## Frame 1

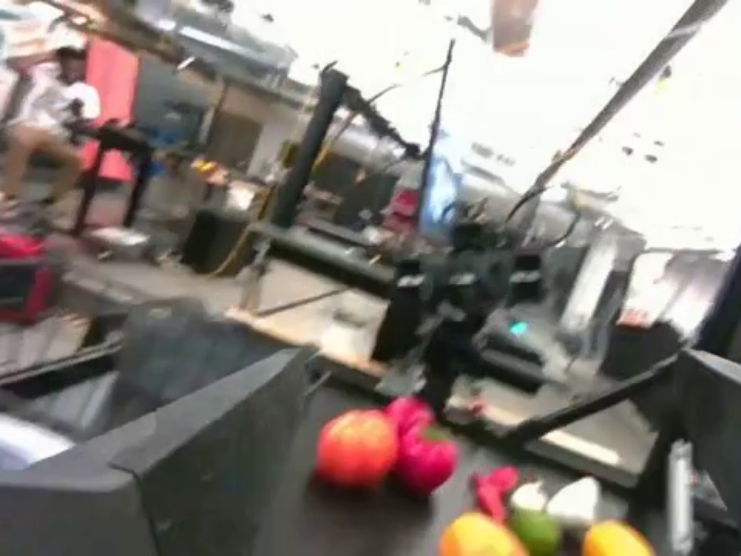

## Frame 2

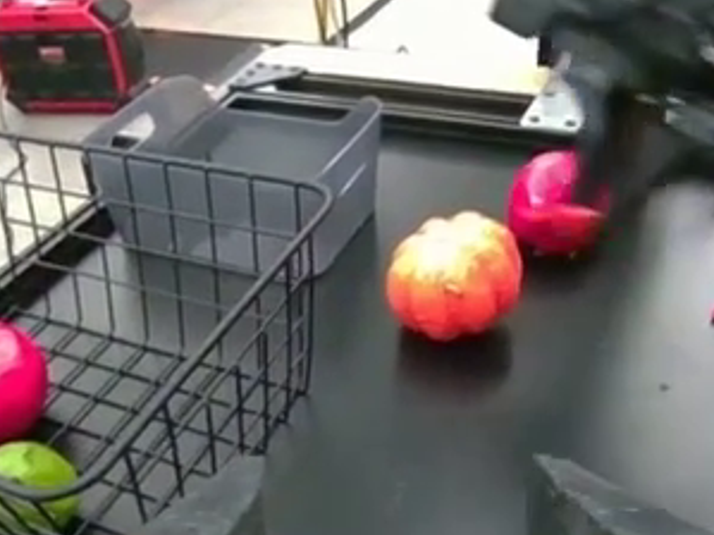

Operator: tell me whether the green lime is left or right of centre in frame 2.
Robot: left
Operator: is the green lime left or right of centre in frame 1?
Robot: right
